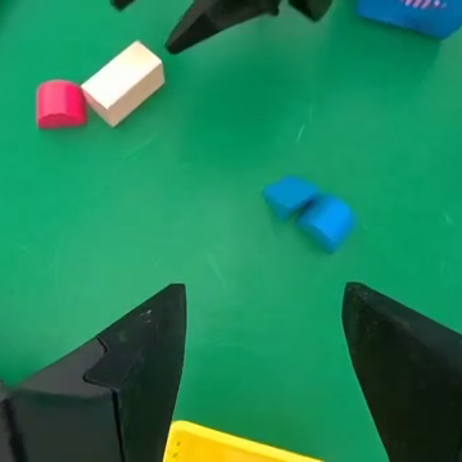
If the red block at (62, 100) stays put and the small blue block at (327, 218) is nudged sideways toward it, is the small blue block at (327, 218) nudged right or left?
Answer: Left.
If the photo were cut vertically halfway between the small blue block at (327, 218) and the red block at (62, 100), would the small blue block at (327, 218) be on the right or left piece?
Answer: Right.
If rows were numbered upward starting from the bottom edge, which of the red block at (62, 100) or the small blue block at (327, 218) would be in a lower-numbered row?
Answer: The small blue block.
